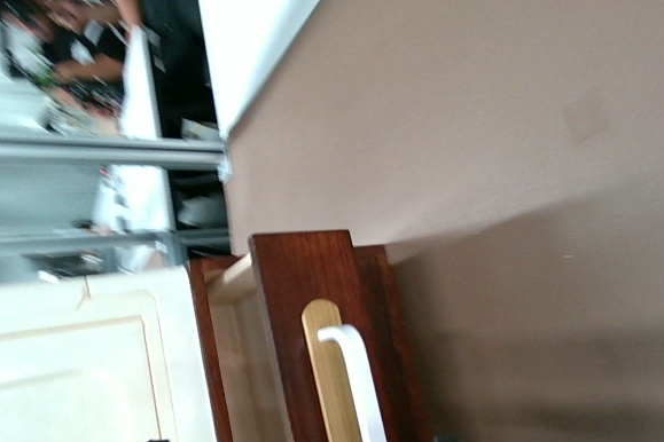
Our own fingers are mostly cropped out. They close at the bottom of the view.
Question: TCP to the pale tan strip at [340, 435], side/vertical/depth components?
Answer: Right: 1.7cm, then down: 6.0cm, then forward: 10.0cm.

